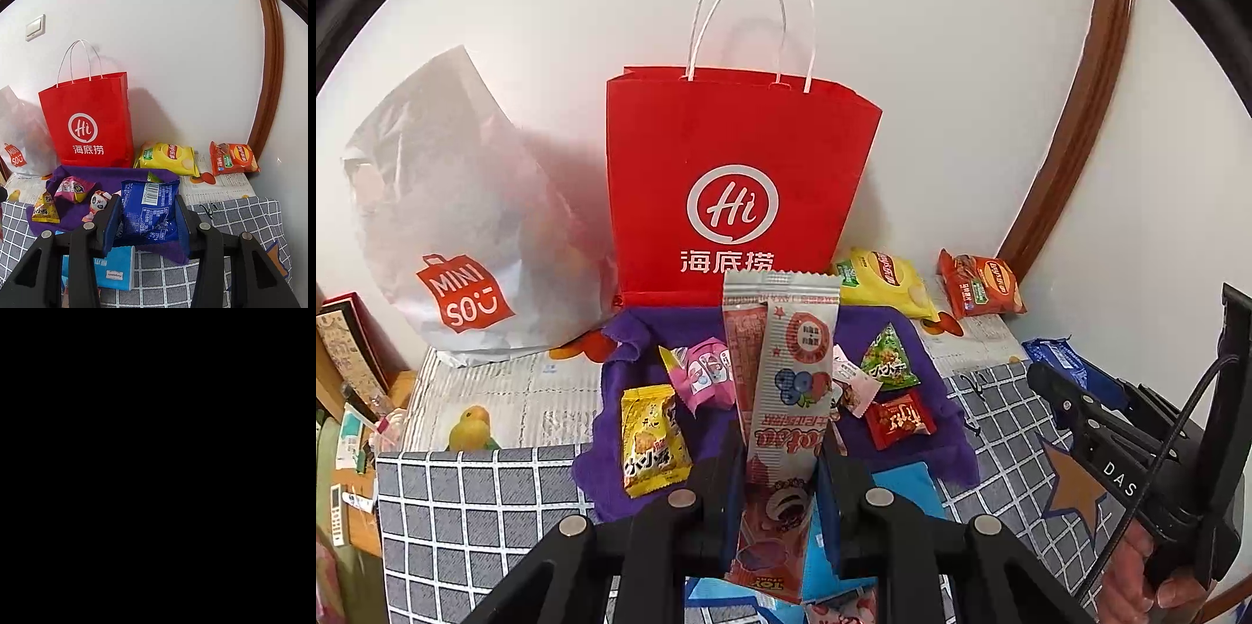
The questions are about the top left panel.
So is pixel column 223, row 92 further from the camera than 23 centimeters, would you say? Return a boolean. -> True
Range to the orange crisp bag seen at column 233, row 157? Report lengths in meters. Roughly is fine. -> It's 0.44 meters away.
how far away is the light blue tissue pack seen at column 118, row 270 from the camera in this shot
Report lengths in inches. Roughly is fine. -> I'd say 6 inches.
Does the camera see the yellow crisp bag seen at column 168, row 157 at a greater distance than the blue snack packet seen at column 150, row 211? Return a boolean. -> True
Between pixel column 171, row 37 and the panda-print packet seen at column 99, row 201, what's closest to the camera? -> The panda-print packet seen at column 99, row 201 is closest.
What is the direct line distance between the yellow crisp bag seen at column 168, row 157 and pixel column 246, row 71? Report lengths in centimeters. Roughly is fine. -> Around 41 centimeters.
